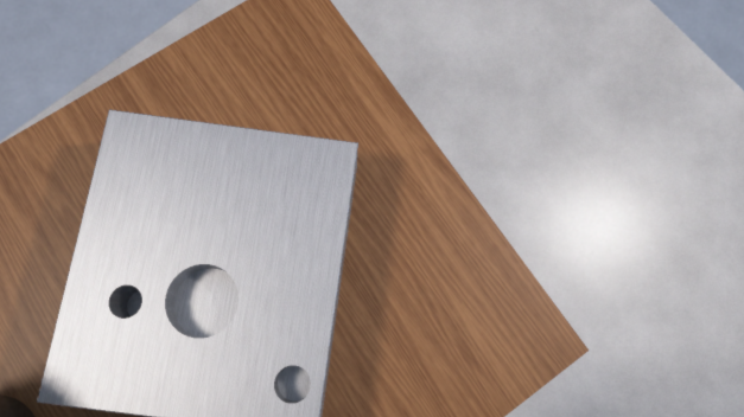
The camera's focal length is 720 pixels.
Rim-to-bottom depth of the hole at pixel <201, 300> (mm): 21
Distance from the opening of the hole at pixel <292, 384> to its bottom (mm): 21
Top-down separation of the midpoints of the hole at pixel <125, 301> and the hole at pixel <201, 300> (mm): 39
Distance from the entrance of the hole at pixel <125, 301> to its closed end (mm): 33
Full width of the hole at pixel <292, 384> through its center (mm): 18
